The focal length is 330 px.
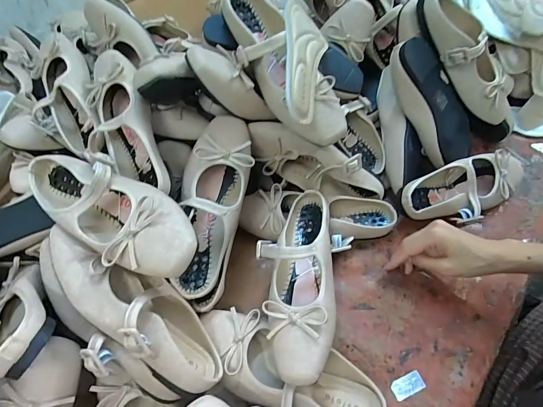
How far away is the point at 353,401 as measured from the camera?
377mm

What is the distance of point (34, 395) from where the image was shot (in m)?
0.318

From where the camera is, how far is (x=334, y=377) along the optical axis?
15.48 inches

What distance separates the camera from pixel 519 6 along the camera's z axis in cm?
60.4

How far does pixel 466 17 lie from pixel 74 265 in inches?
24.52

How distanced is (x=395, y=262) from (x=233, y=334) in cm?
23.4

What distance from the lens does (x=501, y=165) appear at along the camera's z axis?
0.522 meters

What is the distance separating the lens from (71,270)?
337mm

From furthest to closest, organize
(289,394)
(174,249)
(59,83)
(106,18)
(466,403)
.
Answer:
(106,18), (59,83), (466,403), (289,394), (174,249)

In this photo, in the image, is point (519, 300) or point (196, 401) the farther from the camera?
point (519, 300)

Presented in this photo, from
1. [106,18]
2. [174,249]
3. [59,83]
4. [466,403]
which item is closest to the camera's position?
[174,249]

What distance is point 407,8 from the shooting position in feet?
1.604

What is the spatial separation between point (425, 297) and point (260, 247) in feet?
0.806

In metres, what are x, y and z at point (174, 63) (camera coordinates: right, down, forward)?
(-0.118, -0.171, 0.395)

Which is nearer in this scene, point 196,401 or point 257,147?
point 196,401

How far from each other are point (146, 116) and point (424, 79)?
1.353 feet

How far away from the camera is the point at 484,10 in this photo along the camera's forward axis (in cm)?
62.2

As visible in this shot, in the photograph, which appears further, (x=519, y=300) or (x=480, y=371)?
(x=519, y=300)

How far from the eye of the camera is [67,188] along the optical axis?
0.407 metres

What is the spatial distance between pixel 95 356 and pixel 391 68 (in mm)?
538

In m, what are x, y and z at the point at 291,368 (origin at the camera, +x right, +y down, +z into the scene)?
(0.021, 0.174, 0.342)

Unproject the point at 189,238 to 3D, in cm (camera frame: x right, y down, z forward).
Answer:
(-8.2, 3.5, 32.3)

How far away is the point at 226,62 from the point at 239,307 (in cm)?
32.4
